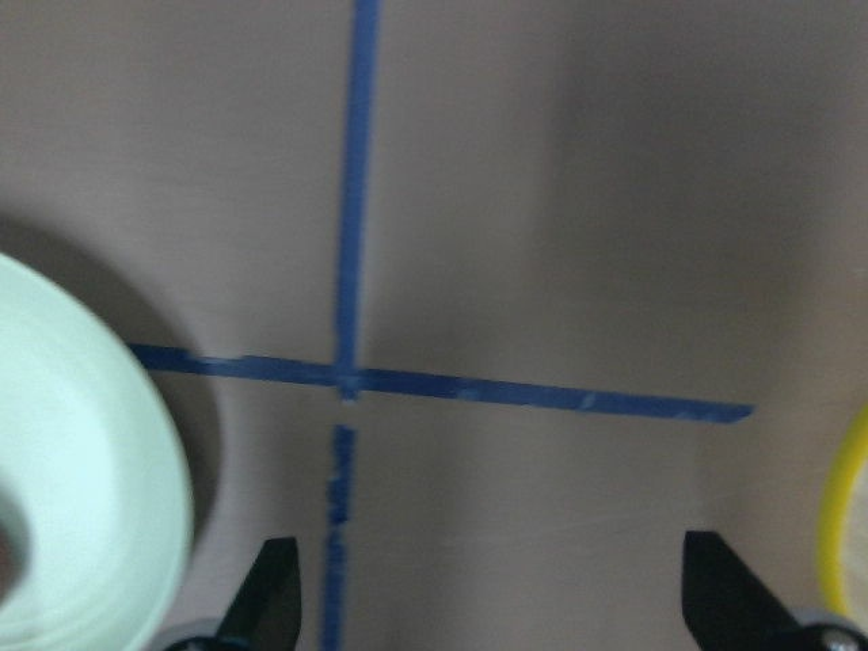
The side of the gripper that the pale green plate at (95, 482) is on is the left.
